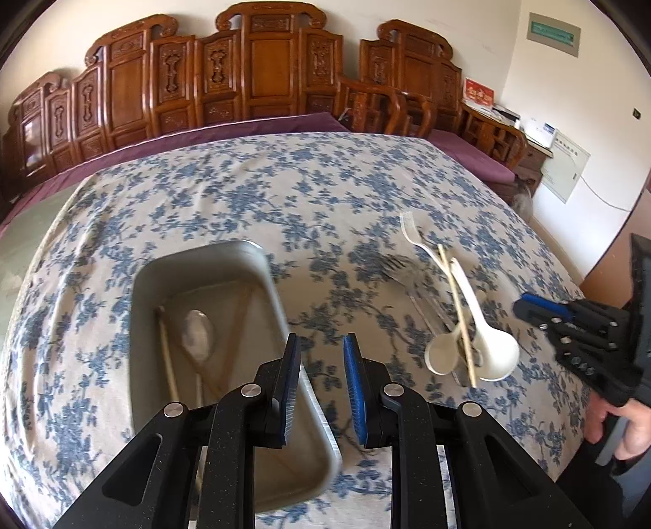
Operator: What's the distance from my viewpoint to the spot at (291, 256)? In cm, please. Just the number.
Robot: 28.9
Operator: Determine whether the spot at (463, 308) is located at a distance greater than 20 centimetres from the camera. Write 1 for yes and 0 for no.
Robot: 1
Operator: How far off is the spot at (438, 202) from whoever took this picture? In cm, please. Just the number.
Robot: 42.0
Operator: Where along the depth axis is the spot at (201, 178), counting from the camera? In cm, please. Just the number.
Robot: 40.2
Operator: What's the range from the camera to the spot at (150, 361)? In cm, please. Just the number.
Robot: 16.3
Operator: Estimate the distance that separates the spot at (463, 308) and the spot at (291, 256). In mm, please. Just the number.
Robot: 208
